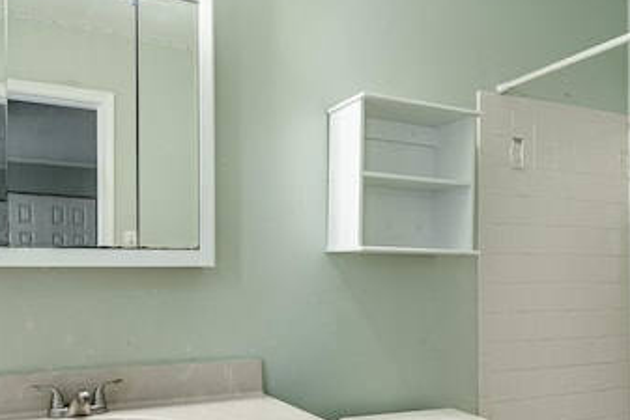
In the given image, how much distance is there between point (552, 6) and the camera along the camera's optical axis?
257 centimetres

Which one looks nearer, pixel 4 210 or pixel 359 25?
pixel 4 210

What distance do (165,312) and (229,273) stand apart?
24 cm

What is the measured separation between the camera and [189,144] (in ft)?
5.59

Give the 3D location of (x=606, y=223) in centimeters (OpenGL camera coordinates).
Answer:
(125, -7, -260)

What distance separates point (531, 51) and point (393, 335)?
1.32m

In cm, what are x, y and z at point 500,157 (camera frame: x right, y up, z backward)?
(71, 19, -233)

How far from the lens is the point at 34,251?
1.44 metres

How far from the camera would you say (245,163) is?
182 centimetres

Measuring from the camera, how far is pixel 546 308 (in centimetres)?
237

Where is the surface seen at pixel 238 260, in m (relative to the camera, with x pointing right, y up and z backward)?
(-0.25, -0.16, -1.77)

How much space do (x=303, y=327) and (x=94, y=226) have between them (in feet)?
2.45

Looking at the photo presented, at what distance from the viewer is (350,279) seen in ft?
6.43

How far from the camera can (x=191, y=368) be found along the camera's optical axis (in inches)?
64.1

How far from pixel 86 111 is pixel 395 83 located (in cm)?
110

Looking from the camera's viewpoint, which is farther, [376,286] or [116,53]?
[376,286]

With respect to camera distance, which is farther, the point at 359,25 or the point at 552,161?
the point at 552,161

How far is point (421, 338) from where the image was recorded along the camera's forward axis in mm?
2066

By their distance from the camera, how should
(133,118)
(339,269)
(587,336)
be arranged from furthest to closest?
1. (587,336)
2. (339,269)
3. (133,118)

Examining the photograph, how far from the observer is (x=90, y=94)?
158cm

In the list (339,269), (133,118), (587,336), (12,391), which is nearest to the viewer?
(12,391)

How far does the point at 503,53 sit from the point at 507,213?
64 cm

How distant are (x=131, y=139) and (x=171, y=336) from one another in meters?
0.59
